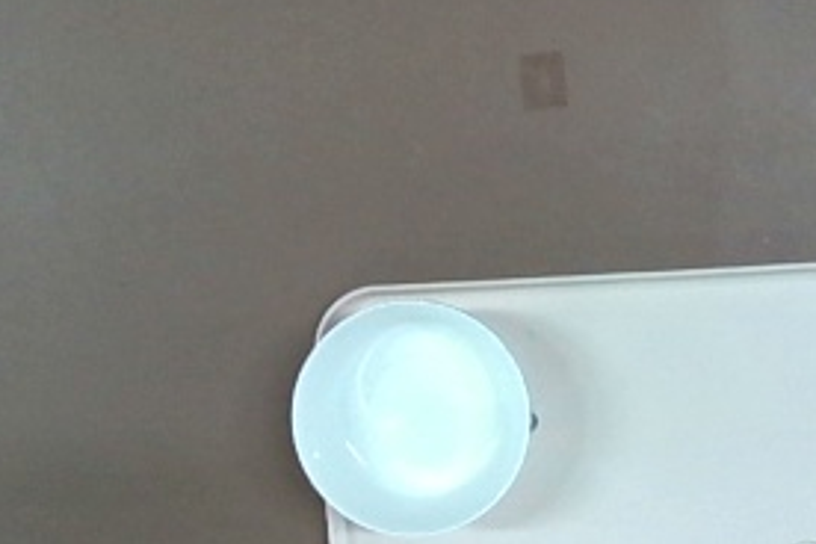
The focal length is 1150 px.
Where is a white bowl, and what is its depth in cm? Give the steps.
Location: (412, 418)
Opposite edges: (294, 419), (530, 419)
Span in the image = 530 − 294 = 236 px
Actual span ≈ 11.9 cm
Distance from the camera = focal length × actual span / span in the image = 1150 × 11.9 / 236 = 58.0 cm
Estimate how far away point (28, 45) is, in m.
0.60
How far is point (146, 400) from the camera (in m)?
0.62
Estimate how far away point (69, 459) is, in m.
0.62
